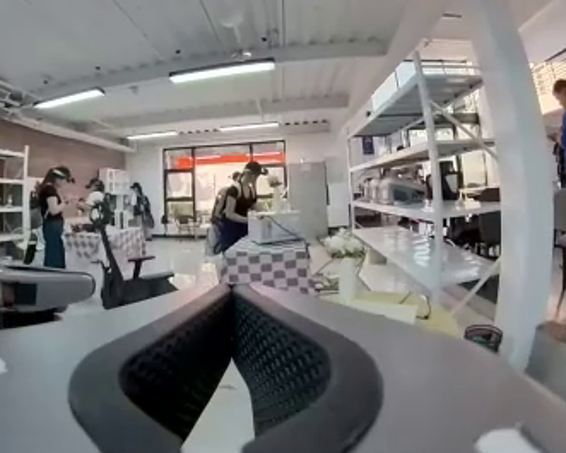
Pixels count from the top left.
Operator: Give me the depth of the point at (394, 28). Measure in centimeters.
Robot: Roughly 224.8 centimeters.
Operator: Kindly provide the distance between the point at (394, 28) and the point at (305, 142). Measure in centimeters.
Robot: Roughly 306.6 centimeters.
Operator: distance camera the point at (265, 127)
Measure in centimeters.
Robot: Roughly 470.1 centimeters.
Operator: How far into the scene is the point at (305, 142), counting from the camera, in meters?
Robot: Roughly 5.174 meters.
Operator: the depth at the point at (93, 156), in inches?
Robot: Roughly 178.3 inches.
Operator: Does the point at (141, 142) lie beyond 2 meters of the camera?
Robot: Yes.
